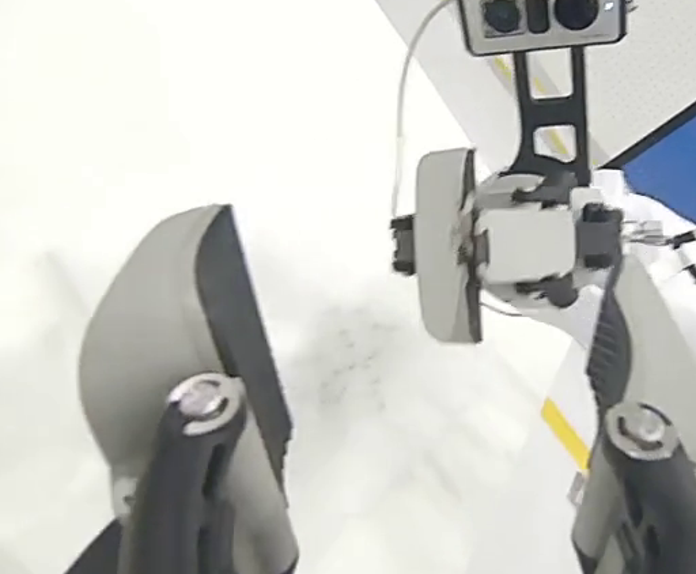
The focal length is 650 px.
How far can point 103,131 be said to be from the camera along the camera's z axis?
15.41 inches

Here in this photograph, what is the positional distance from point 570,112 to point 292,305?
0.216m

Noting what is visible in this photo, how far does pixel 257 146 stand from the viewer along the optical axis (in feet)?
1.567

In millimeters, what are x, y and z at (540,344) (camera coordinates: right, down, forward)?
(192, 58, 634)

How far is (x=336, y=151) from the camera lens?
0.543 meters

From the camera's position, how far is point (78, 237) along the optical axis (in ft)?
1.145

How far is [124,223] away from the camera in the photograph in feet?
1.223

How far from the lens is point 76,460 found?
300 mm

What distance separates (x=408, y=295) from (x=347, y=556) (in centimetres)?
21.5

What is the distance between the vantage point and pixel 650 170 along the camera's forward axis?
2966mm

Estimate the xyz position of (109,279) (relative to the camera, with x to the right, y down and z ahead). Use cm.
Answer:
(-12.1, -0.4, 35.0)

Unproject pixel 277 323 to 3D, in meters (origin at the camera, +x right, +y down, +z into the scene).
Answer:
(-0.043, 0.022, 0.415)

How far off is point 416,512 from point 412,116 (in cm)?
40.3

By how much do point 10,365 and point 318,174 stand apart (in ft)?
0.890

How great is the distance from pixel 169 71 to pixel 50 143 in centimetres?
11.6

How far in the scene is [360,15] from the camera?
682 mm

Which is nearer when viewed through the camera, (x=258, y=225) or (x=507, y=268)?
(x=507, y=268)

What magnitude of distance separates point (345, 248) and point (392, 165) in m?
0.138

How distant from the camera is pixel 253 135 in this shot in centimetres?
47.9
